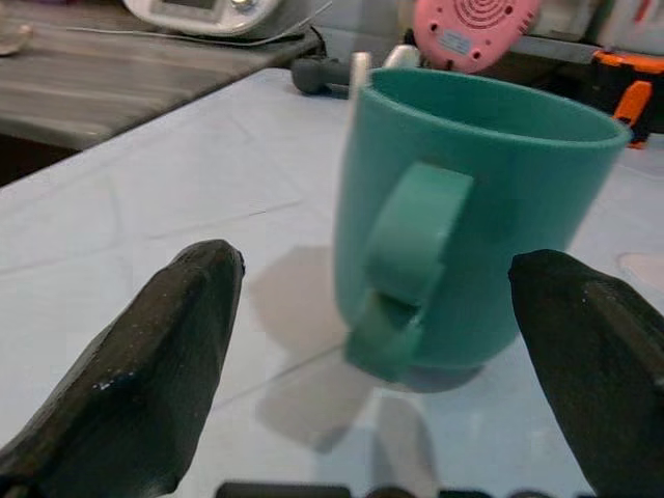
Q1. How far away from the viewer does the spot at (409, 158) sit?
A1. 10.4cm

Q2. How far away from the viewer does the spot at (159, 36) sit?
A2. 61.7cm

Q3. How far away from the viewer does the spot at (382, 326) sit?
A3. 10.1cm

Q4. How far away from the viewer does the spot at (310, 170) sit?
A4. 30.2cm

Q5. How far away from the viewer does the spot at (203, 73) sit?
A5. 48.4cm

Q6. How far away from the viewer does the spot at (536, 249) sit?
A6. 11.0cm

